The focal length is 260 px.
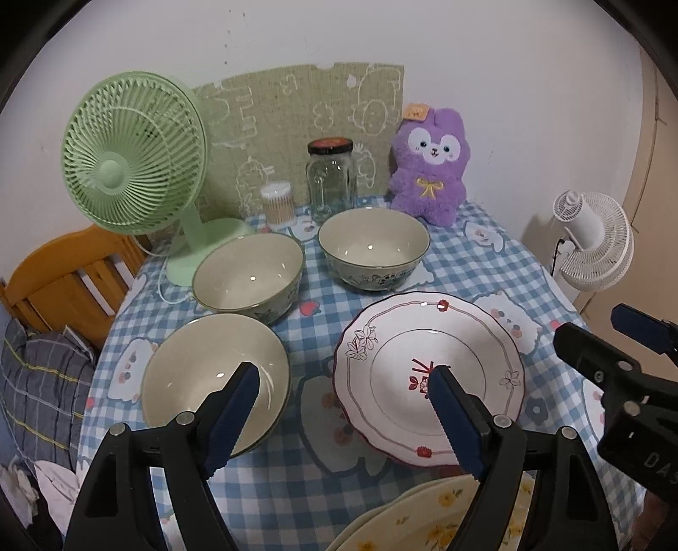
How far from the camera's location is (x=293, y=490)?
0.167 m

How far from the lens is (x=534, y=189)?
0.533m

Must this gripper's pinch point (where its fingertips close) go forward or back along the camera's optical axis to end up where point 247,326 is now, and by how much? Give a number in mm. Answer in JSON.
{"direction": "forward", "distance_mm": 76}

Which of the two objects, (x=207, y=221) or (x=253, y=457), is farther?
(x=207, y=221)

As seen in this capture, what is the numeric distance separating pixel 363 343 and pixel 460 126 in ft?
1.354

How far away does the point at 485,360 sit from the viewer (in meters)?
0.228

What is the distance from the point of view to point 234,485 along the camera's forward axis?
167 millimetres

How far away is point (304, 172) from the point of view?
443 millimetres

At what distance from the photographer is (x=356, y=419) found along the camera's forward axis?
0.182m

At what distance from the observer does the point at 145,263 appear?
404mm

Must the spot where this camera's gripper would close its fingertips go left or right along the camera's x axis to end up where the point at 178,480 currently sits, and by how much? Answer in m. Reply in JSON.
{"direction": "left", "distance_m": 0.041}

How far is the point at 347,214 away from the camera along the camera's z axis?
0.325 m

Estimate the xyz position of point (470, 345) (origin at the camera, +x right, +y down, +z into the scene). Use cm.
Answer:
(13.4, 5.1, 24.5)

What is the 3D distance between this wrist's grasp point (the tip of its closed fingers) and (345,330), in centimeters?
11.2

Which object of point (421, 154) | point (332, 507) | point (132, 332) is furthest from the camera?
point (421, 154)

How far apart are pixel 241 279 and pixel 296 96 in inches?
12.72

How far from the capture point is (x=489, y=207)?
56.0 centimetres

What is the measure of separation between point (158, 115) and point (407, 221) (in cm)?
31.4

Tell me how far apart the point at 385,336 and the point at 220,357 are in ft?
0.523

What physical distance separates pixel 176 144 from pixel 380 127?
0.355 m

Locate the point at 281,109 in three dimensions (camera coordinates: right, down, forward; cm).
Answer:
(-10.4, -31.9, 35.1)

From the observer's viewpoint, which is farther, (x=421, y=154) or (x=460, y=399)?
(x=421, y=154)

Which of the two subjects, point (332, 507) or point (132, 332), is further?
point (132, 332)

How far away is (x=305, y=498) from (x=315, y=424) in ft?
0.228

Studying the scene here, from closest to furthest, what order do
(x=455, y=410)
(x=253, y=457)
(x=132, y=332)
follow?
(x=455, y=410) → (x=253, y=457) → (x=132, y=332)

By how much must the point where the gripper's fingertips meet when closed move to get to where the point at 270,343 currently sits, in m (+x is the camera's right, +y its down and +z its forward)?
(-0.055, 0.002, 0.065)

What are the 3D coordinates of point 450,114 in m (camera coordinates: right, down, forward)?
(0.193, -0.323, 0.350)
